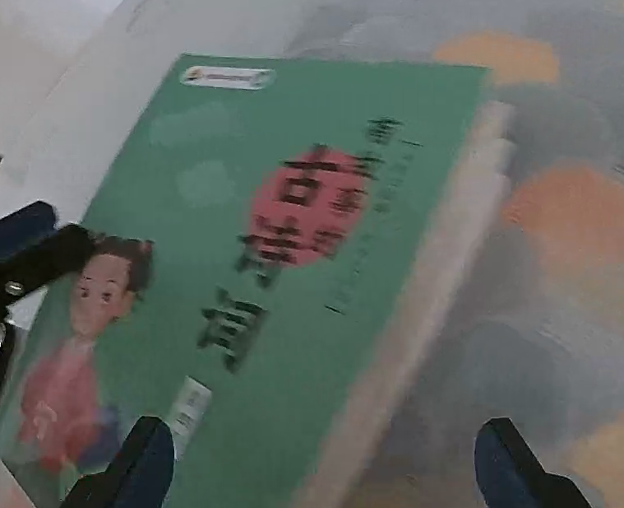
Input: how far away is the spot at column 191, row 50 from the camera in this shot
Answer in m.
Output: 0.300 metres
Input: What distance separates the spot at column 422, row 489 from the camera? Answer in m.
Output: 0.116 metres
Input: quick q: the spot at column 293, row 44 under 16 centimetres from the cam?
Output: No
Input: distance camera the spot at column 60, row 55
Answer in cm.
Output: 119.7 centimetres
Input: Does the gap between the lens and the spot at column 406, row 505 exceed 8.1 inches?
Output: No
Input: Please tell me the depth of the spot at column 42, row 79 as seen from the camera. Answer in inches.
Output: 47.0 inches
